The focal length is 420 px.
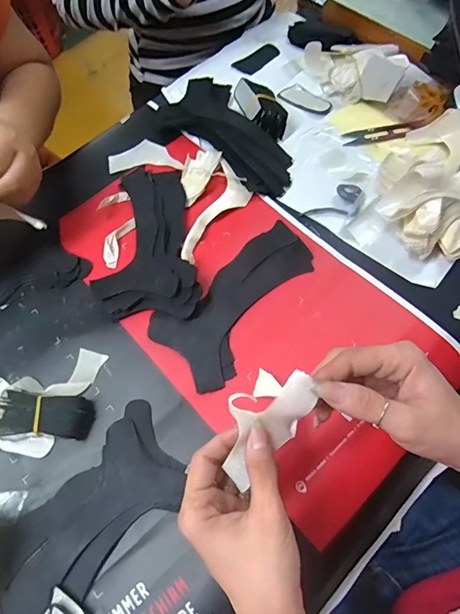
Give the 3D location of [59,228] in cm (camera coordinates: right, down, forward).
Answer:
(-20.3, -9.3, 50.0)

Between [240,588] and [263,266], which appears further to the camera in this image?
[263,266]

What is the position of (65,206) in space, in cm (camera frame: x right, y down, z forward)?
(-19.9, -12.2, 51.0)

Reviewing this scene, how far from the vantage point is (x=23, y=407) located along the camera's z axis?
38.4 cm

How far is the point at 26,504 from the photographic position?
1.260 feet

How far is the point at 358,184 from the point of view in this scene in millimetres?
506

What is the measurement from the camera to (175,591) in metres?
0.34

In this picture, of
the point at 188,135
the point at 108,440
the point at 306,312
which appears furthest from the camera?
the point at 188,135

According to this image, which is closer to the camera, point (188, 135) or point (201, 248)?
point (201, 248)

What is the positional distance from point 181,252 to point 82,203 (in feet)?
0.49

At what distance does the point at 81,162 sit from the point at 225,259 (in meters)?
0.23

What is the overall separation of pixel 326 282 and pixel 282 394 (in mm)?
208

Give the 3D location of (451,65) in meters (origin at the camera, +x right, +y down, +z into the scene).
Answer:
(0.288, -0.314, 0.548)

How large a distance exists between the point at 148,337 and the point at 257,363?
0.12 meters

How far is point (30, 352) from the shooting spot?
1.447ft

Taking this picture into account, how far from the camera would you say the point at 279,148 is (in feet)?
1.74

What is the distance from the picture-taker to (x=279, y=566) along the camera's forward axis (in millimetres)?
248

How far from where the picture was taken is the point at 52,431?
1.241 feet

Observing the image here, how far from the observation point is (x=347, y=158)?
52.9cm

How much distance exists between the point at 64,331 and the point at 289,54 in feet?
1.63

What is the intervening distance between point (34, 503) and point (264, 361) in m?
0.25

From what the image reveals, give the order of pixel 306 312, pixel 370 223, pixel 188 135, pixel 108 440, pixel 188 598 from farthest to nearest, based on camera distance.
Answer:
pixel 188 135, pixel 370 223, pixel 306 312, pixel 108 440, pixel 188 598

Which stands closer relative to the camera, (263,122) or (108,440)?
(108,440)
